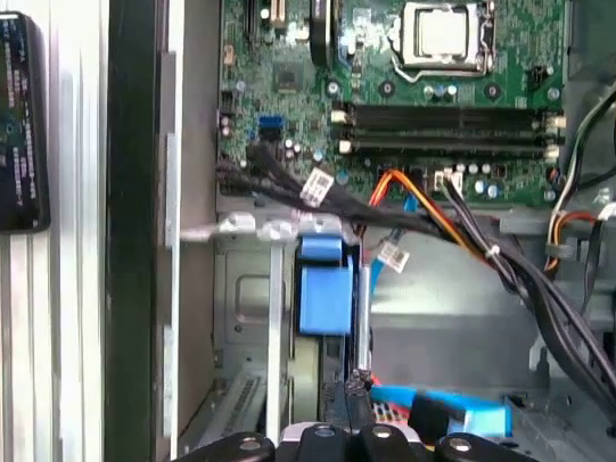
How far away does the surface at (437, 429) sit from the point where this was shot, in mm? Approximately 134mm.
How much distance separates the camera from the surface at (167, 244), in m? Approximately 0.177m.
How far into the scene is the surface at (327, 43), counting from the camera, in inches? Approximately 10.1in.
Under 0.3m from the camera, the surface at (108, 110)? Yep.
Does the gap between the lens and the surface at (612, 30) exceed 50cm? Nope.
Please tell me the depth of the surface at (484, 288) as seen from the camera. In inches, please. Approximately 13.4in.
